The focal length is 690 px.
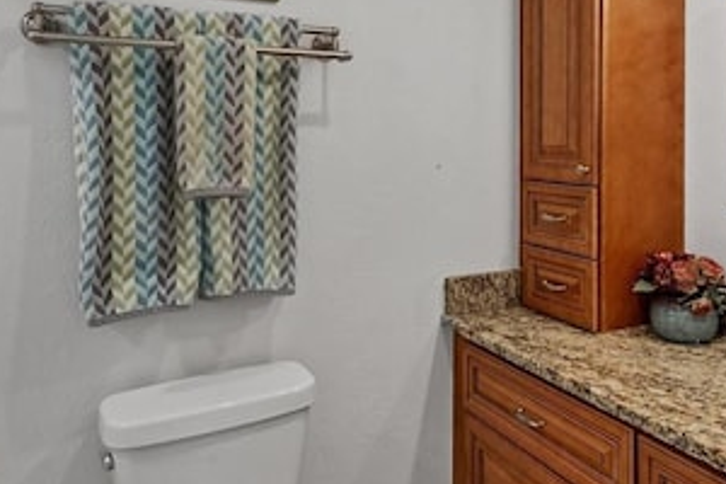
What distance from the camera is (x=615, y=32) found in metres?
1.77

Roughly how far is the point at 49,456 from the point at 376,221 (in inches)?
37.1

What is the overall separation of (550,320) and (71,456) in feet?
4.14

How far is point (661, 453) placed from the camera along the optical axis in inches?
53.8

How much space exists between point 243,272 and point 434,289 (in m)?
0.60

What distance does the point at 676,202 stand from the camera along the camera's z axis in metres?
1.95

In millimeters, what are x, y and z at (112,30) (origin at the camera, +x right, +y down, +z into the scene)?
(-554, -480, 1563)

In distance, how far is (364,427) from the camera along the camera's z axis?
6.74ft

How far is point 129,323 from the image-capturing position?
5.79ft

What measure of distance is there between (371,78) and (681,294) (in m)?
1.01

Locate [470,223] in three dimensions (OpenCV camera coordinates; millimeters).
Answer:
(334, -62, 2095)

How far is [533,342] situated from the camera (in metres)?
1.83

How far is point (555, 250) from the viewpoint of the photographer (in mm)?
2008

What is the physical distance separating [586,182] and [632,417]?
685 mm

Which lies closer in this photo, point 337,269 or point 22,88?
point 22,88

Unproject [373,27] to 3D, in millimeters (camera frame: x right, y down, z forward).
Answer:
(35, -601, 1880)

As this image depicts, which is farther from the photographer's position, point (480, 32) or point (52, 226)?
point (480, 32)

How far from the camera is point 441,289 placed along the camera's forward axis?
209 cm

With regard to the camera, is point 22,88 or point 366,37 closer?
point 22,88

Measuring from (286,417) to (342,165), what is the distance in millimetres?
648

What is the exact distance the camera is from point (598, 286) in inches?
73.2
